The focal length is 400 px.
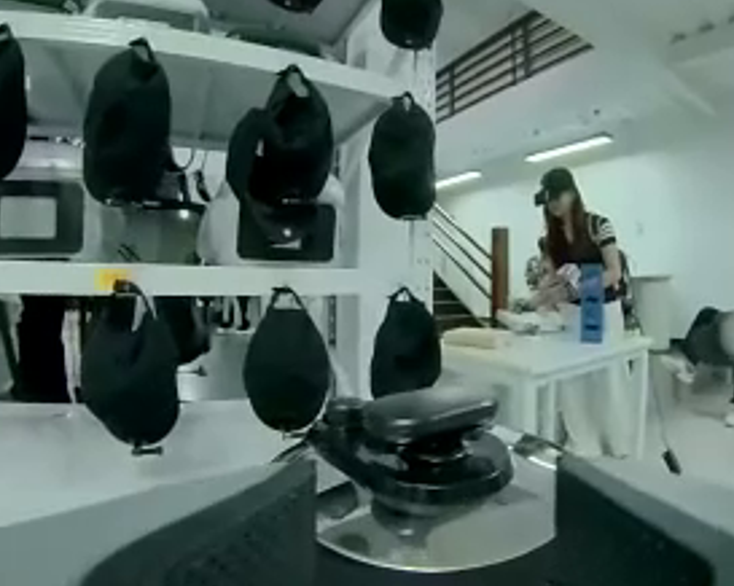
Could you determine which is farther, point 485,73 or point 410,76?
point 485,73

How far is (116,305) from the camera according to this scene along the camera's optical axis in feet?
2.039

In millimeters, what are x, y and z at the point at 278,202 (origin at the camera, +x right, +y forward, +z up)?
(-160, 717, 158)

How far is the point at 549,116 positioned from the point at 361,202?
3957 millimetres

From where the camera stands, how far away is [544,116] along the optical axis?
412.4cm

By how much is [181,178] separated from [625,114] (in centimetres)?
437.0

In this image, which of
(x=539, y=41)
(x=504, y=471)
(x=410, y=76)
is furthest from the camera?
(x=539, y=41)

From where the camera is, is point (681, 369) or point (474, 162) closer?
point (681, 369)

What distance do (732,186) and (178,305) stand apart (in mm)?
4363

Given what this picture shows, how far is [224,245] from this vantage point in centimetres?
90.8

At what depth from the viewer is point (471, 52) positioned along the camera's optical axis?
14.436 feet

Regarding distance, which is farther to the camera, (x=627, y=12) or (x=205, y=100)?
(x=627, y=12)

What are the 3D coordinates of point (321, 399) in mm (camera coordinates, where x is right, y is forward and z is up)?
(-83, 719, -187)

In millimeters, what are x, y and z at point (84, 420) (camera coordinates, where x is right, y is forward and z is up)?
(-750, 986, -337)

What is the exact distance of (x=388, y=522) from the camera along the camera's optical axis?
0.211 meters

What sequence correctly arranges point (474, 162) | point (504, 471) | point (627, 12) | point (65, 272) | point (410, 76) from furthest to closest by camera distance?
1. point (474, 162)
2. point (627, 12)
3. point (410, 76)
4. point (65, 272)
5. point (504, 471)

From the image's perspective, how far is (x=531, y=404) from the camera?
3.684 ft

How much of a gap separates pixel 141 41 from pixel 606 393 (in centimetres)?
223.6

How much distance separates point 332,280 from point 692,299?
12.775ft

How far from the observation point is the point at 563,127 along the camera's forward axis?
14.096ft

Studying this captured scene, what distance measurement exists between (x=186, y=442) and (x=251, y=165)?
26.54 inches

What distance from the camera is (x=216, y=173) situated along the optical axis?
1275mm

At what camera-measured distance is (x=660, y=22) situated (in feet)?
6.840
